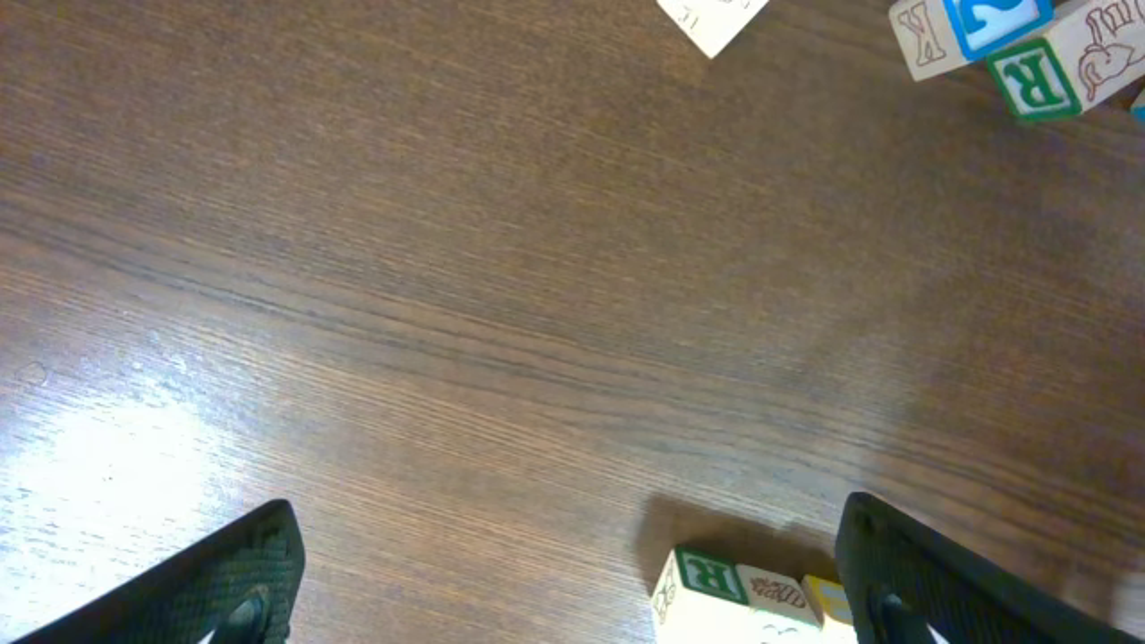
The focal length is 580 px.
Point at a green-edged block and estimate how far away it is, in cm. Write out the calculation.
Position in the image: (1024, 65)
Edges: (1007, 99), (1061, 71)
Size in the image = √((1061 − 1007)² + (99 − 71)²) = 61 px
True size ≈ 2.1 cm
Depth = focal length × true size ÷ size in the image = 580 × 2.1 ÷ 61 = 20.0 cm
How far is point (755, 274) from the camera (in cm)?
23.6
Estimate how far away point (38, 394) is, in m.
0.25
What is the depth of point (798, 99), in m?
0.22
